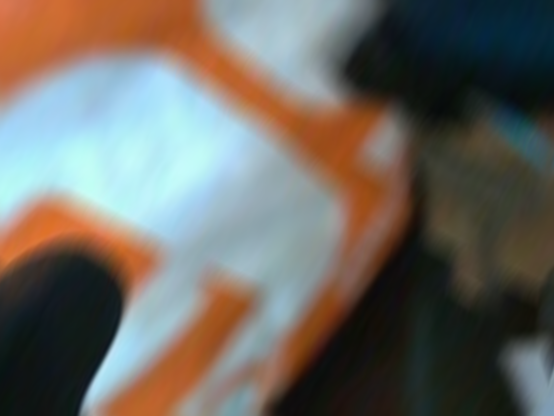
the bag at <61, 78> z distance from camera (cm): 24.7
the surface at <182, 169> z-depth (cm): 29.1
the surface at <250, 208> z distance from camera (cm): 32.7
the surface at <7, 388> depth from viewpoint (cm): 6.6
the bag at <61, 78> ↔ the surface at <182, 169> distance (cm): 6.6
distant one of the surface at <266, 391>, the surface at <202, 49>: surface at <266, 391>
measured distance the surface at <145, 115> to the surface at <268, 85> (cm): 6.6
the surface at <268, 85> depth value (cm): 31.3
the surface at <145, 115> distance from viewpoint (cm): 27.2
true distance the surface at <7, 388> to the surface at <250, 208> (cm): 26.1
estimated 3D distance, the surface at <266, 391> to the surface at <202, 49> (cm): 19.2
